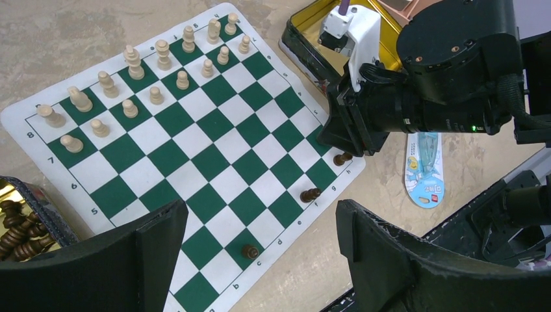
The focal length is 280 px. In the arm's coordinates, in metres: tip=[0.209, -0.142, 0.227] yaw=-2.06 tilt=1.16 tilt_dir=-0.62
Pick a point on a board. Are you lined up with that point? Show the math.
Board: pixel (219, 149)
Spot straight below the gripper: (223, 230)
Gap right in the picture ≈ -0.011 m
Gap up in the picture ≈ 0.104 m
Picture right, in the arm's axes = (cos(yaw), sin(yaw)) = (cos(-2.06), sin(-2.06)) = (-0.470, -0.883)
Picture up, in the arm's axes = (-sin(yaw), cos(yaw)) = (0.883, -0.470)
Move = gap right * picture right + gap up * picture up = -0.011 * (-0.470, -0.883) + 0.104 * (0.883, -0.470) = (0.097, -0.039) m
New position = tip + move = (0.209, -0.142) + (0.097, -0.039) = (0.306, -0.181) m
Distance to move = sqrt(0.097^2 + (-0.039)^2) = 0.105 m
Lined up (within 0.02 m)? 0.105 >= 0.02, so no
